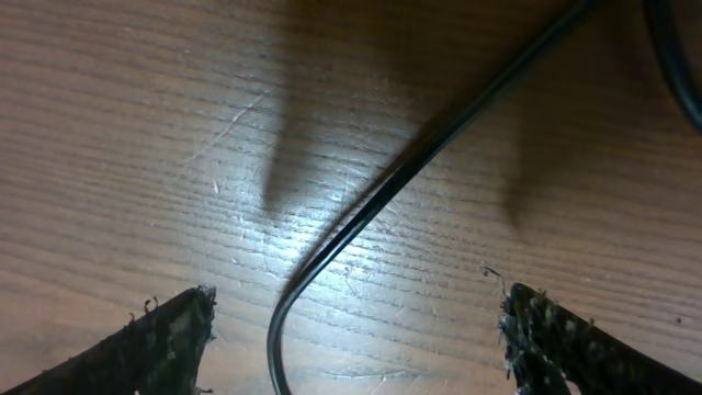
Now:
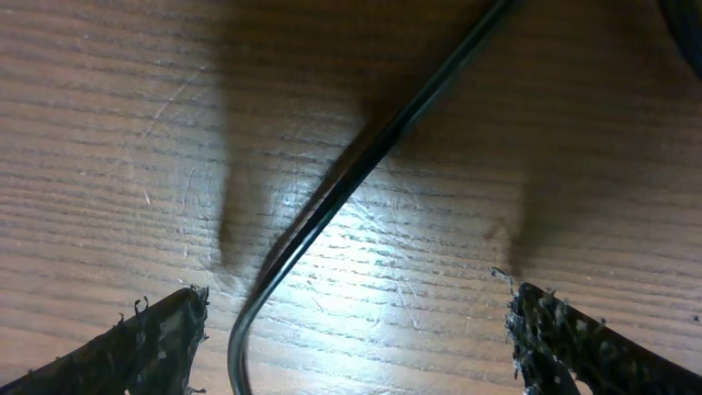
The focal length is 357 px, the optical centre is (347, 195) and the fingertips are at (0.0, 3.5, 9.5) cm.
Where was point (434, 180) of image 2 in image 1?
[463, 187]
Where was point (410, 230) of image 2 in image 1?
[438, 229]
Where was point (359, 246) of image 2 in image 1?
[393, 239]
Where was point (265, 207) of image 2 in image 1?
[317, 202]
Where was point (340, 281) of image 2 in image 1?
[373, 269]
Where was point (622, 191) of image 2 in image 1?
[620, 206]
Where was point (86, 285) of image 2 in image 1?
[150, 260]
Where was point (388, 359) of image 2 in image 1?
[408, 341]
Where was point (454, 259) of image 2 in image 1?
[474, 256]
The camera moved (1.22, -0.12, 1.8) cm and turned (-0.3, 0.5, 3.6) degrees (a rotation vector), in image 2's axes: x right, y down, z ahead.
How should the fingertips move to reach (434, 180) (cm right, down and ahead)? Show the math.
Same point in image 1: (463, 187)
Lens distortion: small
Corrected for the turn = (463, 187) rotated by (0.3, -0.5, -3.6) degrees = (459, 178)
Shift in x = 459 - 434 = 25 px
Pixels from centre = 459 - 347 = 112 px
Depth = (focal length * move right - pixels from centre * move ahead) / shift = (357 * 1.22 - 112 * 1.8) / 25 = (435.54 - 201.6) / 25 = 233.94 / 25 = 9.4 cm
Right of the camera = (x - centre x) * depth / focal length = (434 - 347) * 9.4 / 357 = 2.3 cm
Down from the camera = (y - centre y) * depth / focal length = (180 - 195) * 9.4 / 357 = -0.4 cm
Offset = (right, down, depth) - fingertips = (2.3, -0.4, 9.4) - (0.0, 3.5, 9.5) = (2.3, -3.9, -0.1) cm
Is that point where the fingertips would close? no
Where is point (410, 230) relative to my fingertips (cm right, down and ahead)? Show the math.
Same point in image 1: (438, 229)
Lens distortion: small
Corrected for the turn = (438, 229) rotated by (0.3, -0.5, -3.6) degrees = (437, 221)
Shift in x = 437 - 410 = 27 px
Pixels from centre = 437 - 347 = 90 px
Depth = (focal length * move right - pixels from centre * move ahead) / shift = (357 * 1.22 - 90 * 1.8) / 27 = (435.54 - 162) / 27 = 273.54 / 27 = 10.1 cm
Right of the camera = (x - centre x) * depth / focal length = (410 - 347) * 10.1 / 357 = 1.8 cm
Down from the camera = (y - centre y) * depth / focal length = (230 - 195) * 10.1 / 357 = 1.0 cm
Offset = (right, down, depth) - fingertips = (1.8, 1.0, 10.1) - (0.0, 3.5, 9.5) = (1.8, -2.5, 0.6) cm
Is that point where the fingertips would close? no
